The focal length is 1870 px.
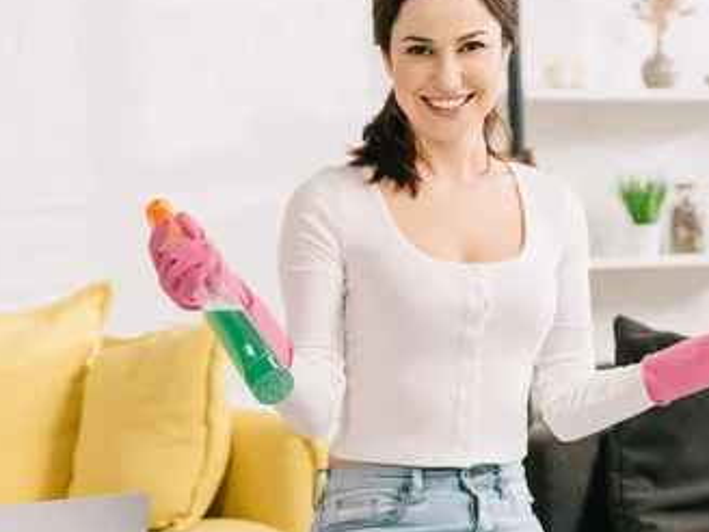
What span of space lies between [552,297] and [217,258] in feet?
1.54

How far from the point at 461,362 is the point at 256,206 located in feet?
6.76

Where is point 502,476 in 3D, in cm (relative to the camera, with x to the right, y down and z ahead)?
(16, 23, 200)

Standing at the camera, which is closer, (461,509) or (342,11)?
(461,509)

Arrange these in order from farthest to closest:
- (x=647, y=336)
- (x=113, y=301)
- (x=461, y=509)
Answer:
1. (x=113, y=301)
2. (x=647, y=336)
3. (x=461, y=509)

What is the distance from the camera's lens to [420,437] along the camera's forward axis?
197 cm

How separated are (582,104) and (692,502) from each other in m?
1.72

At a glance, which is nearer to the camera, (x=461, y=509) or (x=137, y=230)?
(x=461, y=509)

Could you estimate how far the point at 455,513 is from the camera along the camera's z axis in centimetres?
195

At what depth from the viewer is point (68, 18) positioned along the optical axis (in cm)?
385

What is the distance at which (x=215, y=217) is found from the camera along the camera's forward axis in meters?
3.98

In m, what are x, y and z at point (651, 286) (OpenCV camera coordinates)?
(0.71, 0.05, 4.43)

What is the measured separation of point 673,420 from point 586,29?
1748 mm

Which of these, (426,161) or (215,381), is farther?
(215,381)

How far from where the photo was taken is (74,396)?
325 centimetres

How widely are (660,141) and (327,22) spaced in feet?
2.98

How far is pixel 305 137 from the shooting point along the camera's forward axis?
13.3 feet

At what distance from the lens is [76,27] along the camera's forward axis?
386 centimetres

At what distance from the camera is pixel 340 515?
1952mm

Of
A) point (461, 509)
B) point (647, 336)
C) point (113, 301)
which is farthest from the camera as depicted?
point (113, 301)

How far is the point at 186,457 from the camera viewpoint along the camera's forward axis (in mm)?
3140

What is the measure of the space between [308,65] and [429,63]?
2058 millimetres

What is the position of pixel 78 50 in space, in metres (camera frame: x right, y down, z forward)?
(-0.56, -0.44, 3.86)
